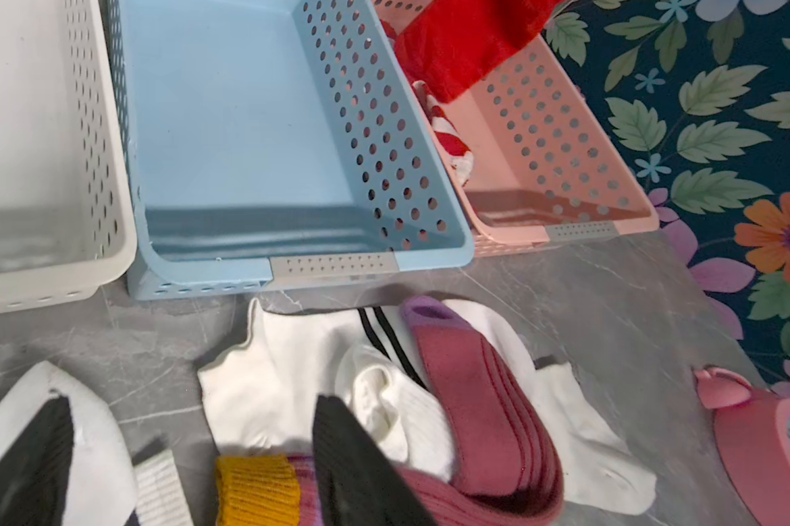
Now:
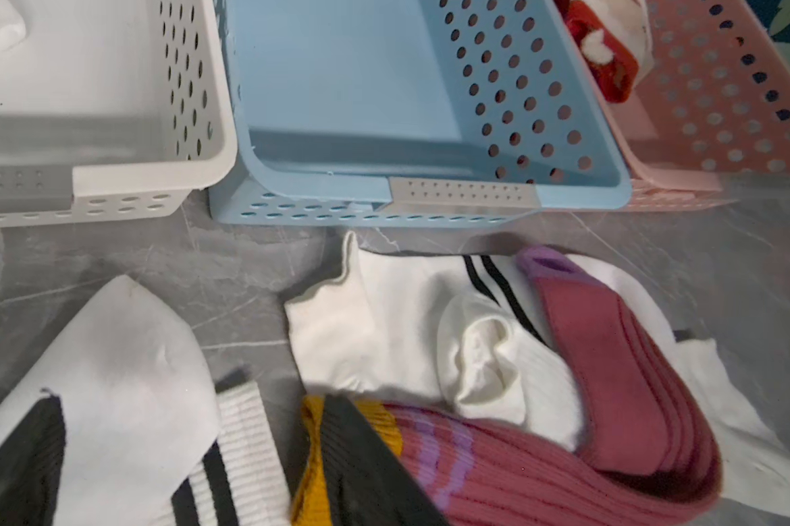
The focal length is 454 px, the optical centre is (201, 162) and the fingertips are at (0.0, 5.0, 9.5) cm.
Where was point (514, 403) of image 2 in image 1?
[397, 442]
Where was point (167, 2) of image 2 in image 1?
[83, 102]
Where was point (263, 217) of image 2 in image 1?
[175, 293]
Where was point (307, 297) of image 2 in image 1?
[217, 364]
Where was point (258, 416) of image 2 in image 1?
[173, 483]
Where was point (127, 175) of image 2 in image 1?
[39, 279]
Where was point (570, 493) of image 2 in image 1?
[447, 520]
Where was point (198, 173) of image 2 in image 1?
[103, 270]
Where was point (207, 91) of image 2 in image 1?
[112, 192]
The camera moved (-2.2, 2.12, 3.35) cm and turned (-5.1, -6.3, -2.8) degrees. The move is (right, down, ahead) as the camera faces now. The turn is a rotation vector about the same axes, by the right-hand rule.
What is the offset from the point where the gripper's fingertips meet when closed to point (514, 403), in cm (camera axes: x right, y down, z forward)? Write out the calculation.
Match in image 1: (397, 442)
Lens distortion: small
Without the rotation = (397, 442) rotated by (5.1, 6.3, 2.8) degrees = (434, 412)
Parallax in x = 434 - 514 = -80 px
Pixels from centre = 434 - 201 = 233 px
Depth = (focal length * move right - pixels from centre * move ahead) / parallax = (454 * (-2.2) - 233 * 3.35) / (-80) = (-998.8 - 780.55) / (-80) = -1779.35 / (-80) = 22.2 cm
Right of the camera ≈ 15.4 cm
Down from the camera ≈ 11.1 cm
Offset = (right, down, depth) - fingertips = (15.4, 11.1, 22.2) - (0.0, 5.0, 9.5) = (15.4, 6.1, 12.7) cm
Between the fingers? no
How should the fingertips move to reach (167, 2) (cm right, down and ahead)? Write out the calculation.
Match in image 1: (83, 102)
Lens distortion: small, but non-square pixels can throw off triangulation
Depth by eye ≈ 26.3 cm
Right of the camera ≈ -2.0 cm
Down from the camera ≈ -8.7 cm
Offset = (right, down, depth) - fingertips = (-2.0, -8.7, 26.3) - (0.0, 5.0, 9.5) = (-2.0, -13.7, 16.8) cm
Between the fingers? no
